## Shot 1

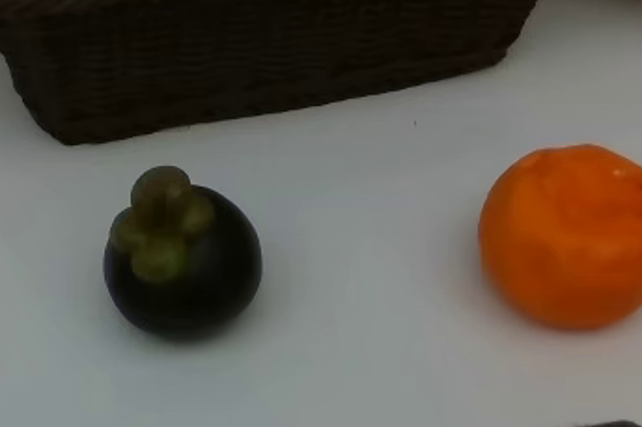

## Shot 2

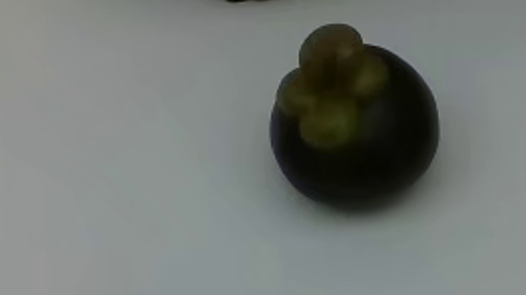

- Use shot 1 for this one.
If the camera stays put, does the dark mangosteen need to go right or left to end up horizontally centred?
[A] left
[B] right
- B
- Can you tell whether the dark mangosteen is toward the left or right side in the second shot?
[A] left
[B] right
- B
